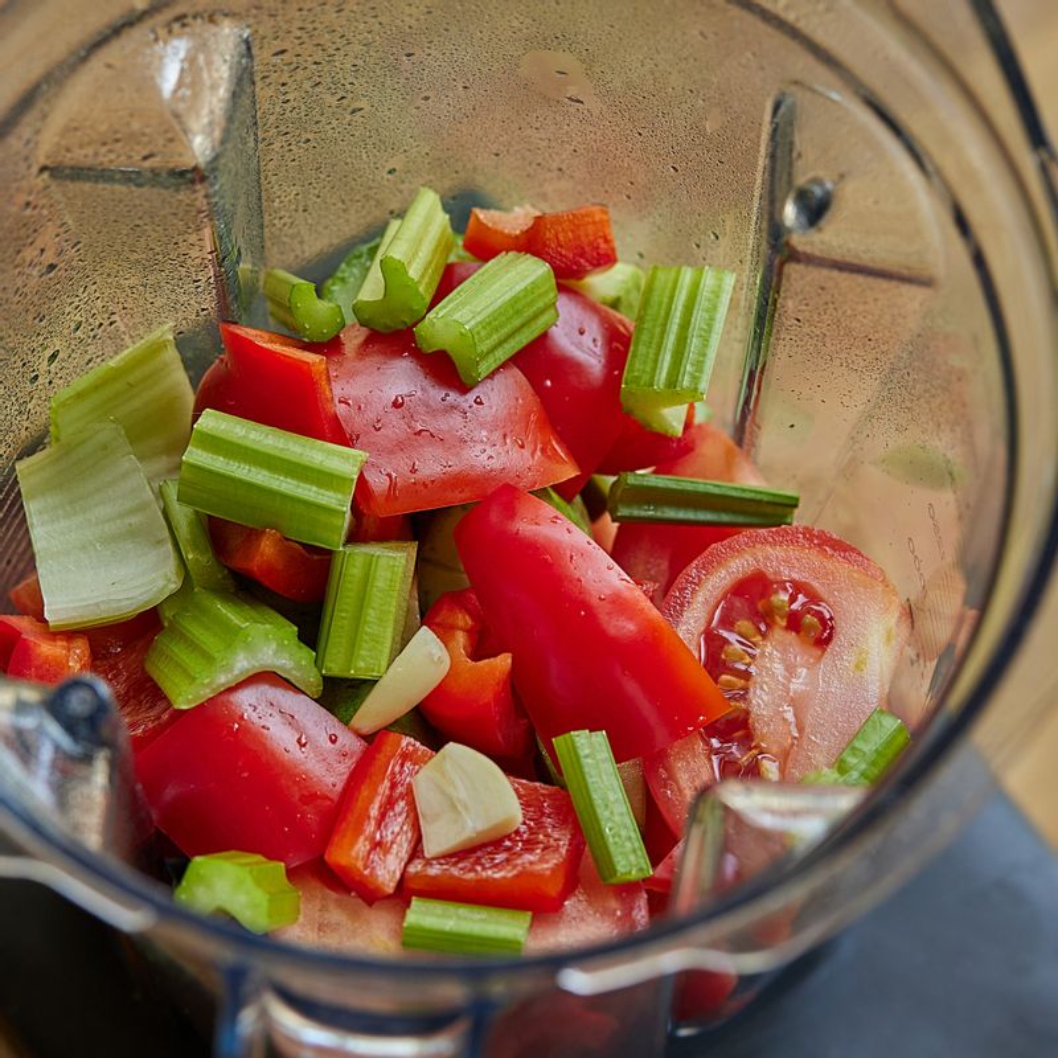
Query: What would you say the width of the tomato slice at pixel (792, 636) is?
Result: 4.3 centimetres
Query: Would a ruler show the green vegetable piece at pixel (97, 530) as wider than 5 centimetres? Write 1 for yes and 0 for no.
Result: 0
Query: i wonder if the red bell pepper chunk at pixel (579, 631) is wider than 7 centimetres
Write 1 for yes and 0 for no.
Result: 0
